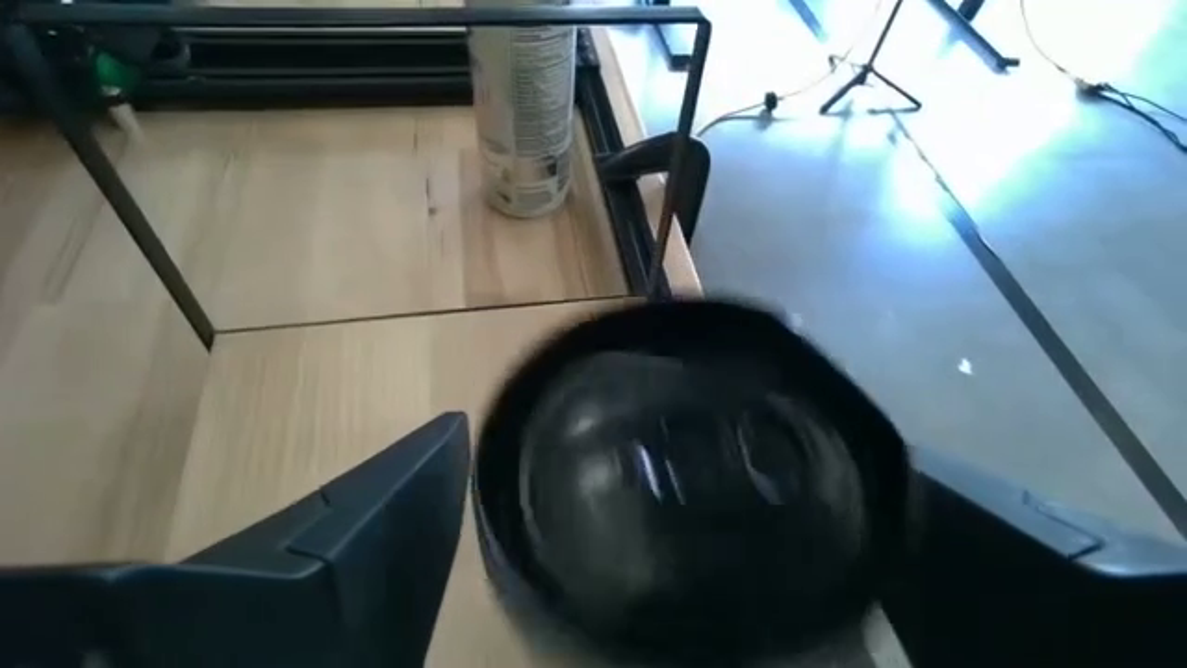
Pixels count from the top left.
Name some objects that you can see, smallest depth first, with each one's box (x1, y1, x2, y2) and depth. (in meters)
1. white spray can: [467, 0, 575, 217]; 0.306 m
2. black clamp: [599, 132, 710, 243]; 0.388 m

